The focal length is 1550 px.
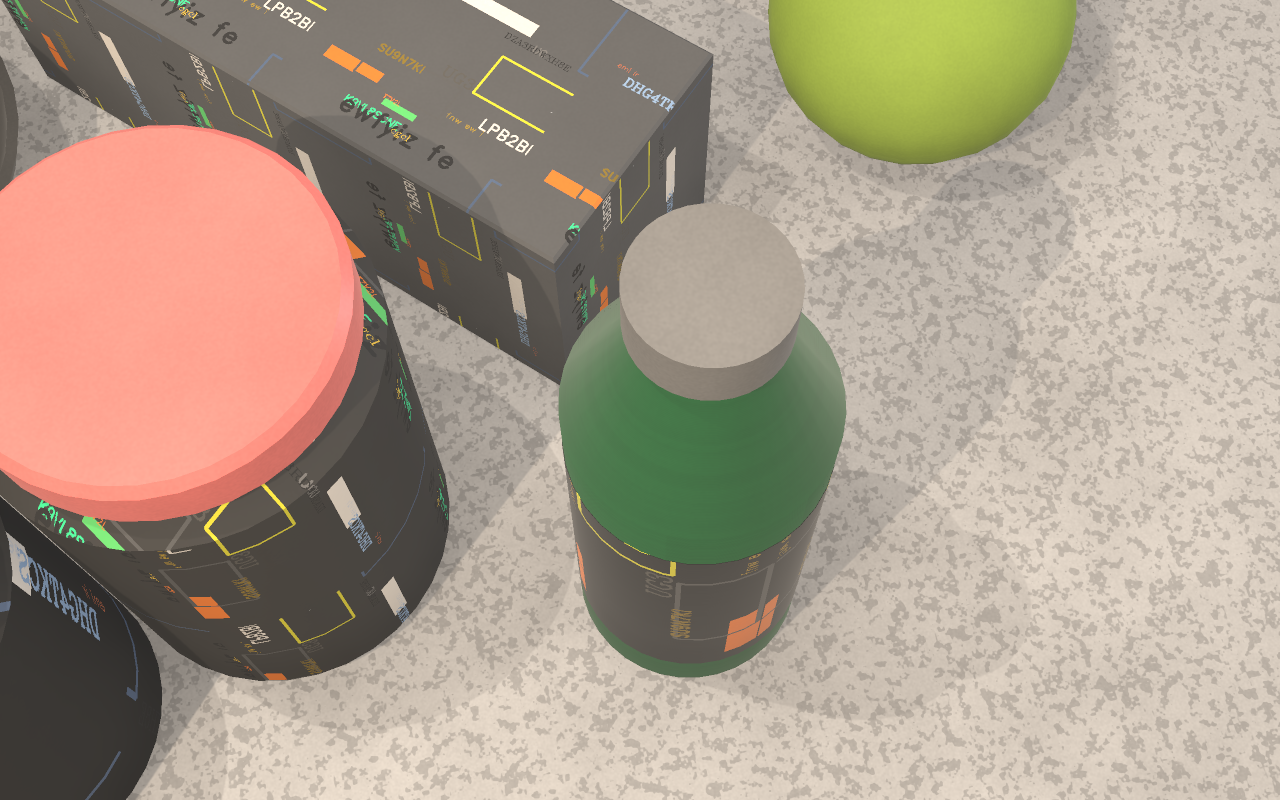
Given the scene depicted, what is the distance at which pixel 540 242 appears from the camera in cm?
35.1

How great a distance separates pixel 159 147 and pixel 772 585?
15.2 centimetres

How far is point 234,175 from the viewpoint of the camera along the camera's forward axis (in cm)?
29.2

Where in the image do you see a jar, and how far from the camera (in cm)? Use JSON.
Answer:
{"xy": [213, 401], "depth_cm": 27.4}

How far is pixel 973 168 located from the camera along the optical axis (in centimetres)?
44.3

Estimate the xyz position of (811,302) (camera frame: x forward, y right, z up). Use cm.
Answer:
(42.6, 4.7, 2.7)

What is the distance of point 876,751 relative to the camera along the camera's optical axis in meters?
0.378

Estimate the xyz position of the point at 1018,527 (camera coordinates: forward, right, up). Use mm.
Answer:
(400, 98, -33)

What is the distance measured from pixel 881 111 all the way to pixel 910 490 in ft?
0.322

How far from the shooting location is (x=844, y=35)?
1.276 feet

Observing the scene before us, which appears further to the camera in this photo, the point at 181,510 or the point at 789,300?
the point at 181,510

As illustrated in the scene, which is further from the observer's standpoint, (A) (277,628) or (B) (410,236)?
(B) (410,236)

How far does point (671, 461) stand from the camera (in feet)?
0.892

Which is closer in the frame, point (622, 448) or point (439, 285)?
point (622, 448)

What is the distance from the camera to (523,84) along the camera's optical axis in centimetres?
36.8

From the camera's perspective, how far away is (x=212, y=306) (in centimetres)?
28.1

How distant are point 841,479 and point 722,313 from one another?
16.6 cm

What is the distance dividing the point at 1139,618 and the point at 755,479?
16.1 centimetres
